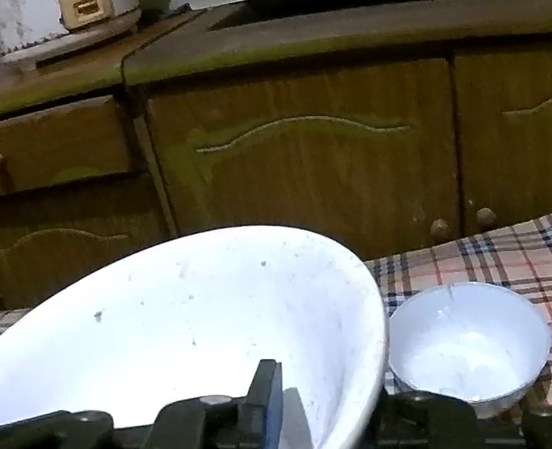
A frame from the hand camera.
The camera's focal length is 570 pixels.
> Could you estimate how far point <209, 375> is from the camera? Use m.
~0.189m
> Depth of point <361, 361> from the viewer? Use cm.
~11.2cm
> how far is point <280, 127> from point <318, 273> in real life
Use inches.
~21.3in
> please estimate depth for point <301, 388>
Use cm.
~16.0cm
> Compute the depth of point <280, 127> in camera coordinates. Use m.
~0.683m
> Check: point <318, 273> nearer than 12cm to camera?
no
